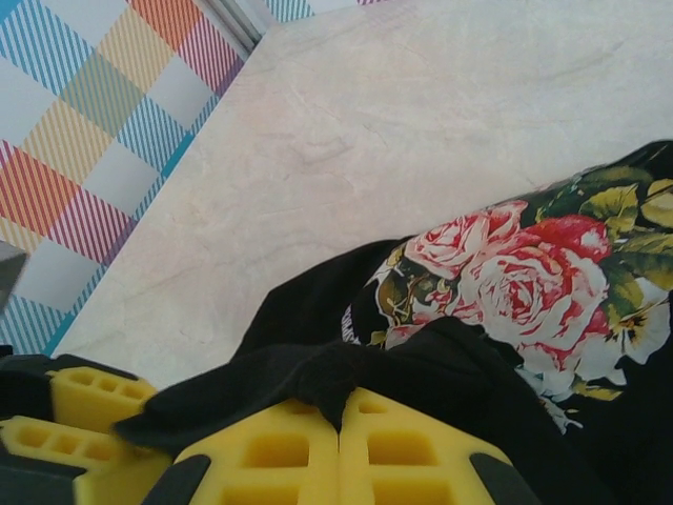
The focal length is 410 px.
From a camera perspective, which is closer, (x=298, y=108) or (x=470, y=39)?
(x=470, y=39)

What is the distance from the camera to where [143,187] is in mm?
668

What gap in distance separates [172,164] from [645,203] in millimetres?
657

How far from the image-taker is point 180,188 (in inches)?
23.27

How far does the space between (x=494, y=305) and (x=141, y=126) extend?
61.1 centimetres

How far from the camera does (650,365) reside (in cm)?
19.6

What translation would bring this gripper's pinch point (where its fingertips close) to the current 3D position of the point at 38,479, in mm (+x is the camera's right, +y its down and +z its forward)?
(-98, 39, 43)

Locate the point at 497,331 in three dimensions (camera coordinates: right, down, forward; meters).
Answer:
(0.093, 0.044, 0.231)

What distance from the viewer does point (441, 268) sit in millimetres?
261

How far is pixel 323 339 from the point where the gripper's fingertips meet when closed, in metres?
0.210

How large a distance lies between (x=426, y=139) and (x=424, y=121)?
0.079 ft

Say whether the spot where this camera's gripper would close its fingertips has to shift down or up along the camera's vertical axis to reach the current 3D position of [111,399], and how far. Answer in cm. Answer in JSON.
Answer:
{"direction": "down", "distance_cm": 3.2}

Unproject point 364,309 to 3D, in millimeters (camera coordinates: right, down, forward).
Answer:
(22, 37, 274)

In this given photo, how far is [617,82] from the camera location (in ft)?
1.013

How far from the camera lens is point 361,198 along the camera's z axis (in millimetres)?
393

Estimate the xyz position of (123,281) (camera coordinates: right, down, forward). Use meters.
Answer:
(-0.281, 0.037, 0.554)

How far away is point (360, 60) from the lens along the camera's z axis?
0.504m

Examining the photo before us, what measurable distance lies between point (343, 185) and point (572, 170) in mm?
201

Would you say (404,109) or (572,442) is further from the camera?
(404,109)

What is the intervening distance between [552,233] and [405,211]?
0.474 feet

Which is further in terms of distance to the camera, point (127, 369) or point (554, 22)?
point (127, 369)

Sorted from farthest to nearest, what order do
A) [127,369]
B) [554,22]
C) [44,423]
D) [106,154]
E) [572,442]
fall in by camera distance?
[106,154] → [127,369] → [554,22] → [572,442] → [44,423]

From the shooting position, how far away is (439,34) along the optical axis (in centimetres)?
44.7

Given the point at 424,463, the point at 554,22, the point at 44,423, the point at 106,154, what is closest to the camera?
the point at 424,463

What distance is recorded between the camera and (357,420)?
74mm

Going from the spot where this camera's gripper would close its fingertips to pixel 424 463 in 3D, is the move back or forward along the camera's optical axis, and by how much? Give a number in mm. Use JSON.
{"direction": "back", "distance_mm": 24}

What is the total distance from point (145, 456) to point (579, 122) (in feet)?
1.149
